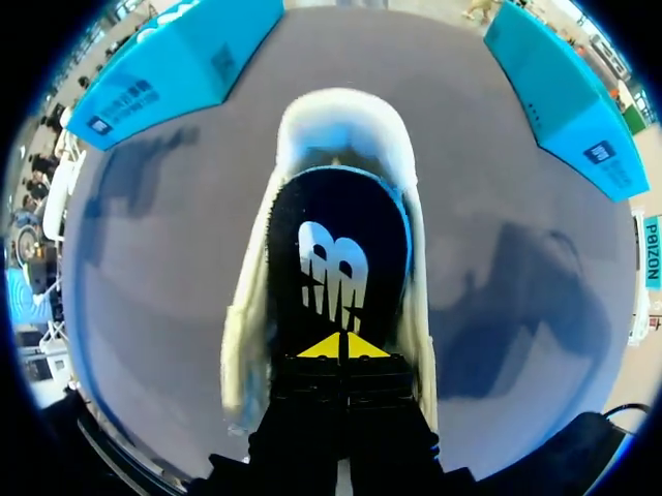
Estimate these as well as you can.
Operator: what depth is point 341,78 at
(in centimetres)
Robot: 18.5 centimetres
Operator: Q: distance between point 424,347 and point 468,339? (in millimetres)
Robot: 129 millimetres
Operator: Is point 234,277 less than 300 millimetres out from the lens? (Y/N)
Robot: Y
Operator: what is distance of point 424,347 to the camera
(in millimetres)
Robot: 70 millimetres
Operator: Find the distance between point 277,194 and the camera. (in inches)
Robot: 3.1 inches
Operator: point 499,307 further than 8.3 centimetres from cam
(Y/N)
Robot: Y
